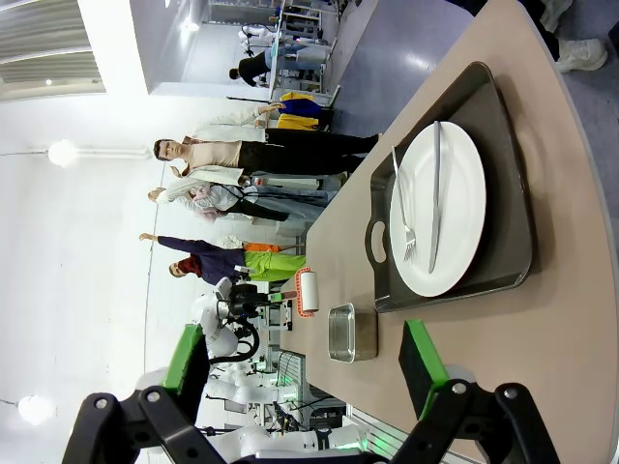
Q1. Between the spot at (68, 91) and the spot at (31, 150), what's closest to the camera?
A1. The spot at (68, 91).

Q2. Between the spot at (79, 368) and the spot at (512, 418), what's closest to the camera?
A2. The spot at (512, 418).

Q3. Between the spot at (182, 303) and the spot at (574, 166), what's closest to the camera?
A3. The spot at (574, 166).

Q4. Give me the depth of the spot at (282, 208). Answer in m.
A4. Roughly 3.14 metres.

